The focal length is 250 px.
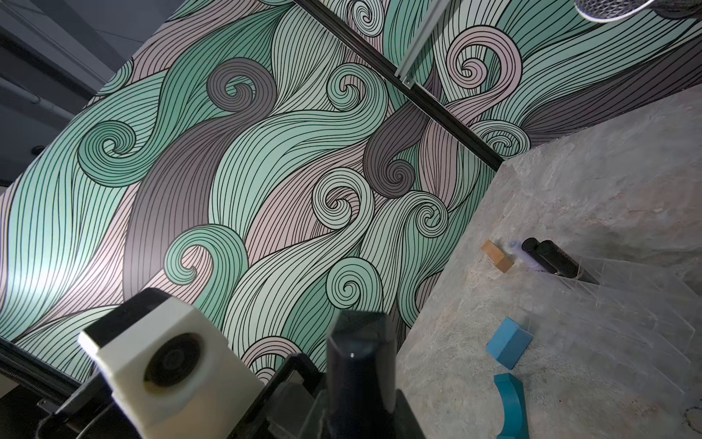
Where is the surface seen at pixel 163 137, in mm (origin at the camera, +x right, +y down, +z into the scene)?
(-462, -177, 586)

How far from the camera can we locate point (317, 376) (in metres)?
0.14

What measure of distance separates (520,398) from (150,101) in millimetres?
876

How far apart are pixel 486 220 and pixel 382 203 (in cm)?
25.5

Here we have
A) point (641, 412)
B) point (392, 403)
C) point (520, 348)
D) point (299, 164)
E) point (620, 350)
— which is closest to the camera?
point (392, 403)

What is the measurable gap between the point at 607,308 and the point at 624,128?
0.904 ft

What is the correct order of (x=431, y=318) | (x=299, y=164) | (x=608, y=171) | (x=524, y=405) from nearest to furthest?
1. (x=524, y=405)
2. (x=608, y=171)
3. (x=431, y=318)
4. (x=299, y=164)

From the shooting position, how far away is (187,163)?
0.59 m

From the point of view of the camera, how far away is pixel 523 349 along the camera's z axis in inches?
12.80

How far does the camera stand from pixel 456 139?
737mm

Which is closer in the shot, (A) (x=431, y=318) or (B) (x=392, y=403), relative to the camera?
(B) (x=392, y=403)

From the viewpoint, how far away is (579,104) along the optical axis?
0.49 m

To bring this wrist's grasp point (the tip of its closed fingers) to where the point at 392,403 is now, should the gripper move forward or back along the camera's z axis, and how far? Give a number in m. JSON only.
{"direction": "back", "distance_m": 0.024}

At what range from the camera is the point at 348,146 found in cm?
67.0

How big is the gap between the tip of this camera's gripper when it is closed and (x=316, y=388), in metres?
0.07

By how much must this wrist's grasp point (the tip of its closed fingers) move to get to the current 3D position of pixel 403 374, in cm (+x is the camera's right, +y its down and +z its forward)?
(9.6, 25.8, 42.3)

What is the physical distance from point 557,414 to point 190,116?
0.83 meters

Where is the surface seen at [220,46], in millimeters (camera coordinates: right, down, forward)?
(-352, -409, 632)

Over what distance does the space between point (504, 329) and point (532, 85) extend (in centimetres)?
49.1

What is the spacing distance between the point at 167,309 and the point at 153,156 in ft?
2.11

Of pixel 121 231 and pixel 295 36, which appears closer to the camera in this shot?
pixel 121 231

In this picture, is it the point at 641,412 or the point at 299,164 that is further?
the point at 299,164

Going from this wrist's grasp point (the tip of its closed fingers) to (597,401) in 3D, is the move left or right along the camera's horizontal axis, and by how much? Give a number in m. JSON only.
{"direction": "right", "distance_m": 0.237}

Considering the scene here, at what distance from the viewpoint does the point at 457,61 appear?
60.3 centimetres

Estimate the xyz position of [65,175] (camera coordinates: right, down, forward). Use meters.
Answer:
(-0.638, -0.084, 0.538)

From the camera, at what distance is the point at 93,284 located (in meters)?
0.54

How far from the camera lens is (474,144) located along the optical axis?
723mm
